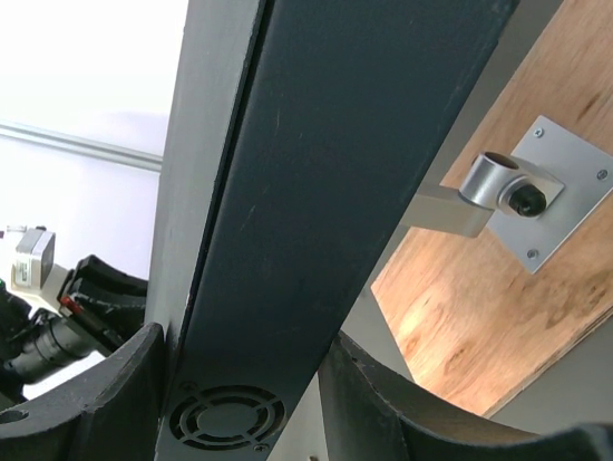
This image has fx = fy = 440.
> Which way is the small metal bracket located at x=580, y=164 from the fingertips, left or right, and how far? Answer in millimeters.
Right by 253 millimeters
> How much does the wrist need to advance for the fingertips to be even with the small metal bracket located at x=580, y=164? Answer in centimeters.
19.4 centimeters
